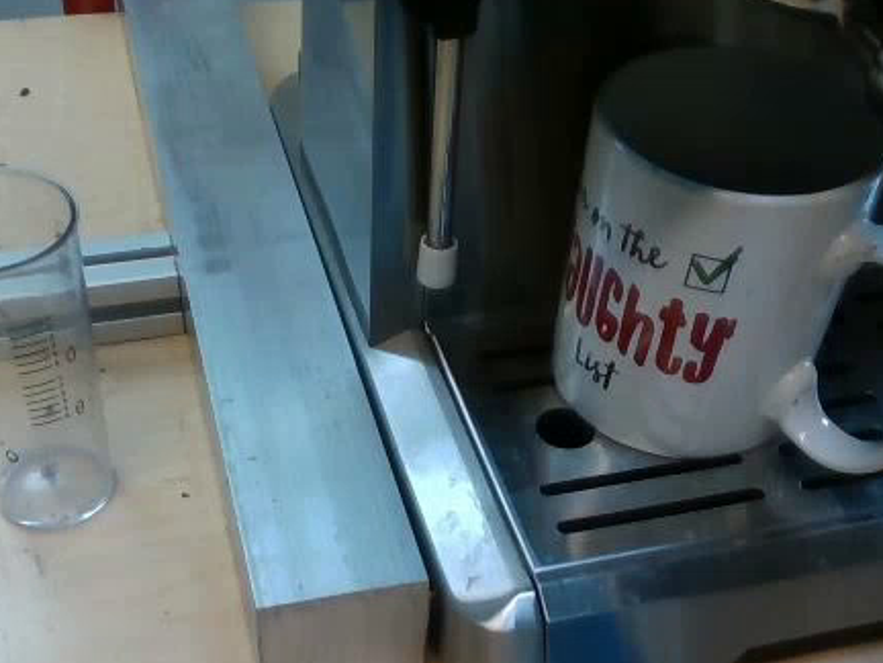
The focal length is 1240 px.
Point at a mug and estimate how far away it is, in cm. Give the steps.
Position in the image: (738, 162)
Edges: (753, 444), (789, 57)
Size in pixels = √((789 − 753)² + (444 − 57)²) = 389 px
True size ≈ 11.1 cm
Distance = focal length × true size ÷ size in pixels = 1240 × 11.1 ÷ 389 = 35.4 cm
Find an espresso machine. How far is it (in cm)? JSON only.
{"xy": [601, 573], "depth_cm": 35.3}
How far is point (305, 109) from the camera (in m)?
0.49
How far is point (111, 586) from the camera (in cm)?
41.6
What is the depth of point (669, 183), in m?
0.32
